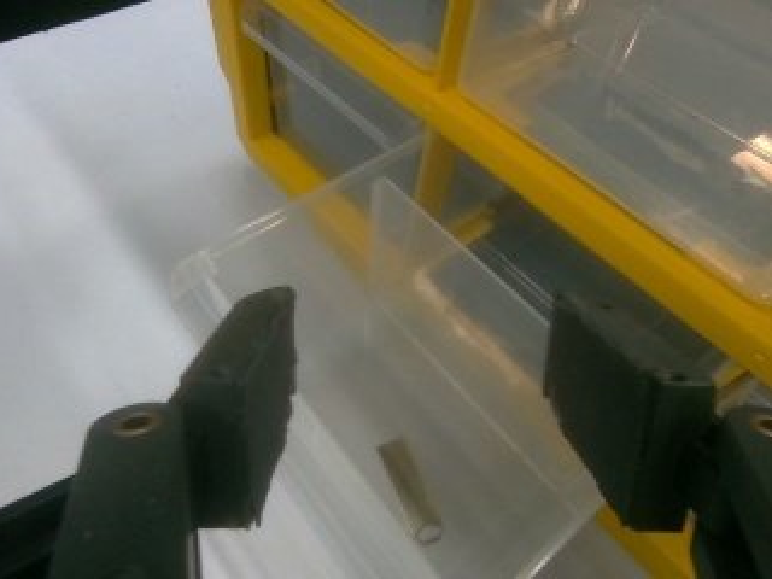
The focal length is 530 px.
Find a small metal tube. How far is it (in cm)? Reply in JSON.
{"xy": [408, 490], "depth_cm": 21.6}
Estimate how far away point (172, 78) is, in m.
0.358
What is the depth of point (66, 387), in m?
0.231
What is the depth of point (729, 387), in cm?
14.1
